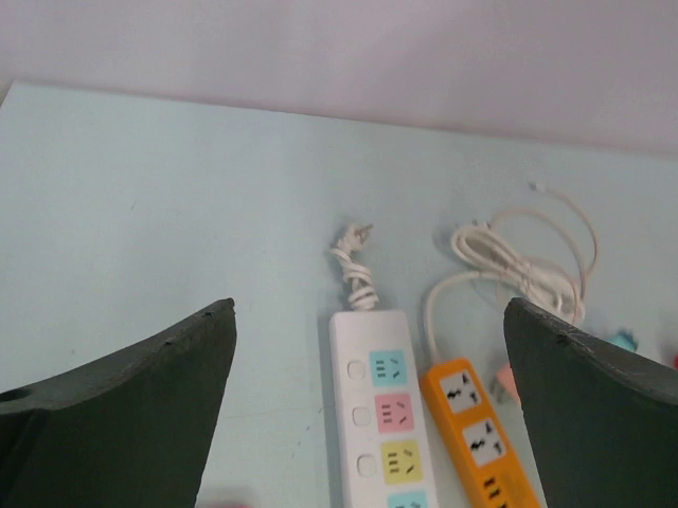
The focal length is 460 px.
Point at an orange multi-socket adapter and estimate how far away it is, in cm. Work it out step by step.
Position in the image: (491, 473)
Edges: (450, 453), (502, 429)
Size in pixels = √((502 − 450)² + (453 − 429)²) = 57 px
Real size ≈ 5.4 cm
Depth = focal length × real size / size in pixels = 460 × 5.4 / 57 = 43.6 cm
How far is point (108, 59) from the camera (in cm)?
53.7
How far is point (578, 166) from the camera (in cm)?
70.4
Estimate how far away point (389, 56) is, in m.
0.565
